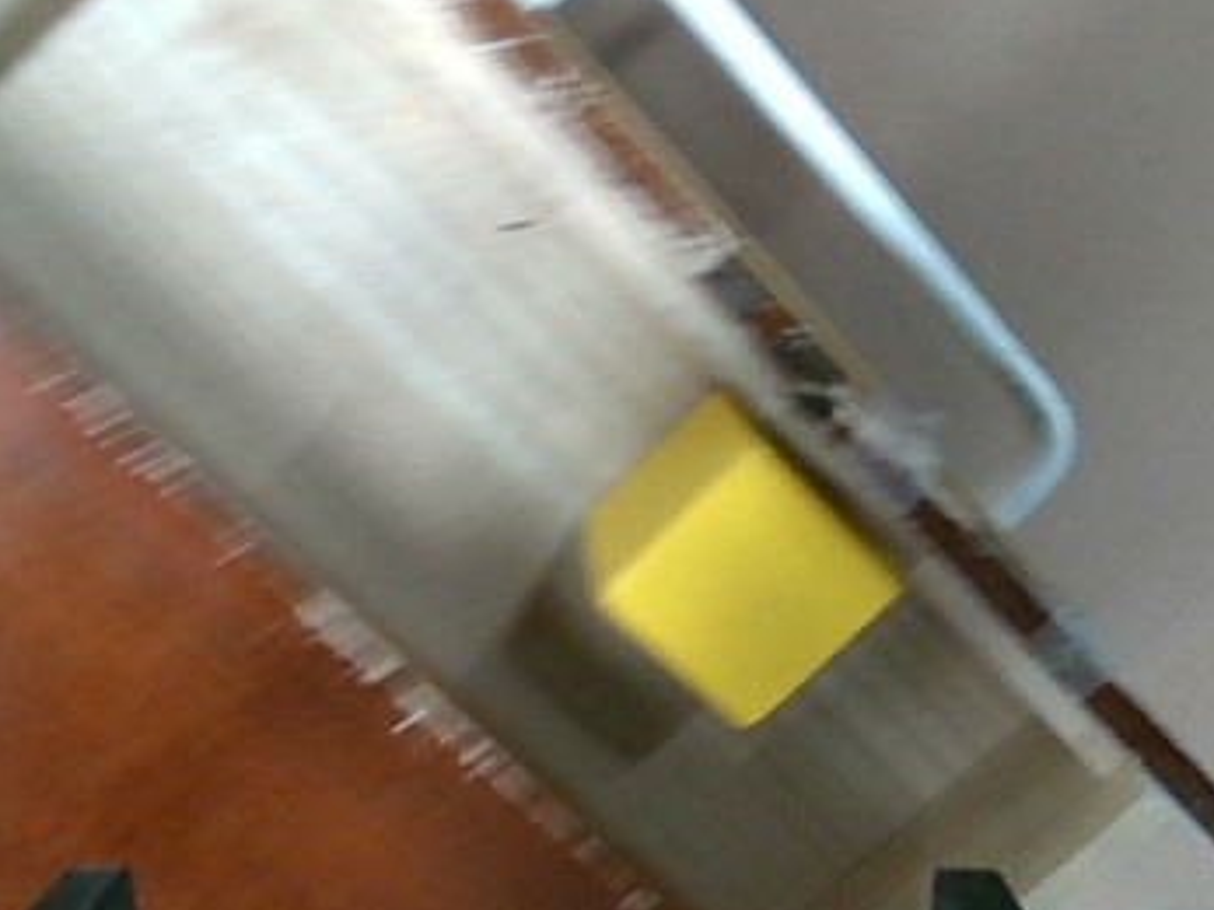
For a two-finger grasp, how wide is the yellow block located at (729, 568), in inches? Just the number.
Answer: 2.3
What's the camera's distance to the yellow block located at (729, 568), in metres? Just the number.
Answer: 0.270
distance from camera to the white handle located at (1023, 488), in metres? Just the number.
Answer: 0.480
